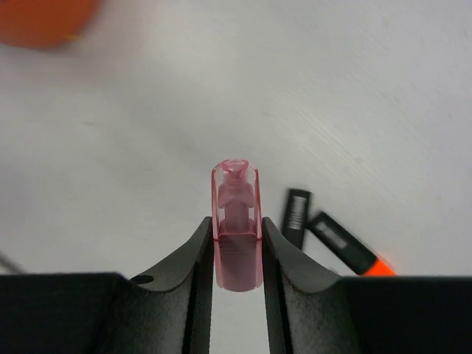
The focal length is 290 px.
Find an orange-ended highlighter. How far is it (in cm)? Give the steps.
Position in the image: (349, 250)
Endpoints: (342, 260), (358, 241)
Size in the image = √((358 - 342)² + (260 - 241)²) = 25 px
Physical size ≈ 2.6 cm
Depth = focal length · physical size / size in the image = 290 · 2.6 / 25 = 30.2 cm
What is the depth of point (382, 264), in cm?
29.5
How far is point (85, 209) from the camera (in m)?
0.324
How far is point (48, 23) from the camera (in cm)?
23.7
